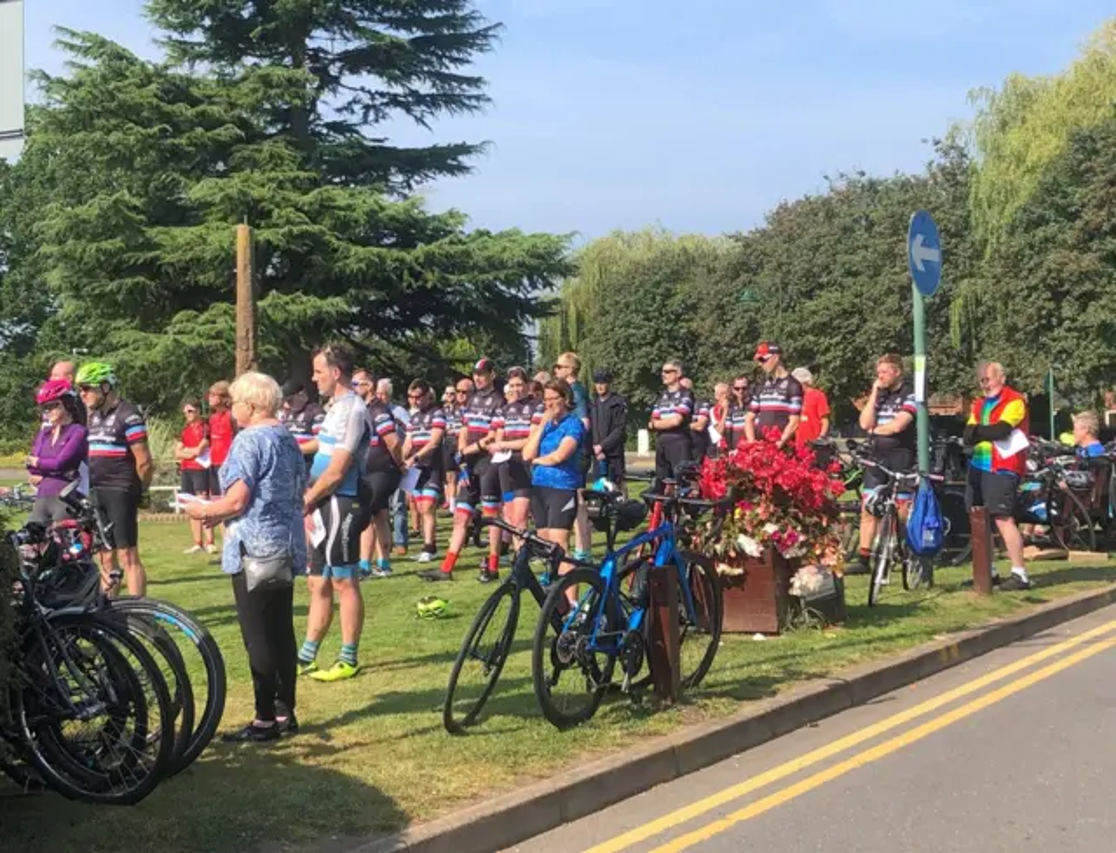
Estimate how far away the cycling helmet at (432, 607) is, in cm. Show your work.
Endpoints: (415, 607), (448, 607)
Real size ≈ 25.9 cm
Size in pixels = 448 − 415 = 33 px
Focal length ≈ 1220 px
Depth = focal length × real size / size in pixels = 1220 × 25.9 / 33 = 957.5 cm
